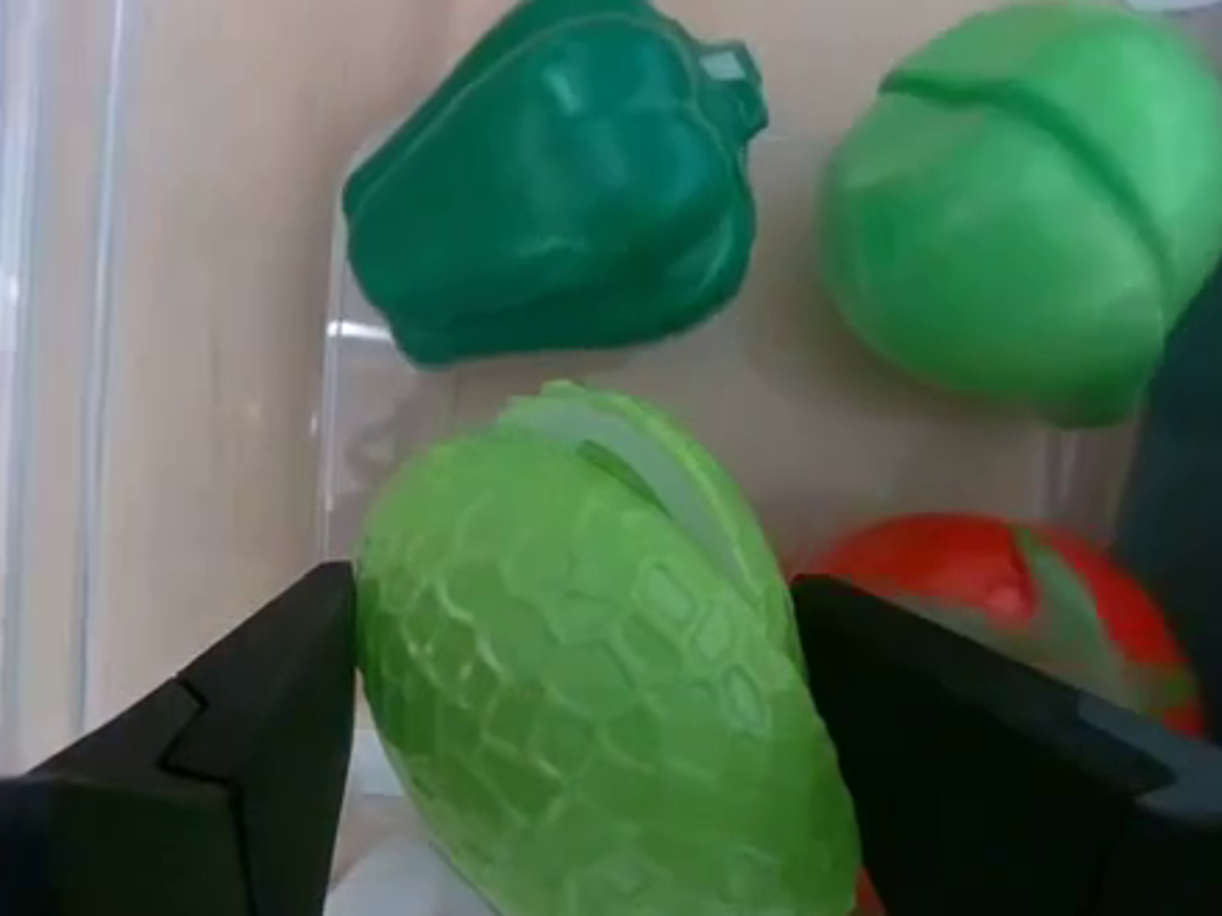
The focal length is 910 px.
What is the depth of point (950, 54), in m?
0.117
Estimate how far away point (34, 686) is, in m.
0.153
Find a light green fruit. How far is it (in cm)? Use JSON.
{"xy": [602, 728], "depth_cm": 8.3}
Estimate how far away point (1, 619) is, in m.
0.153
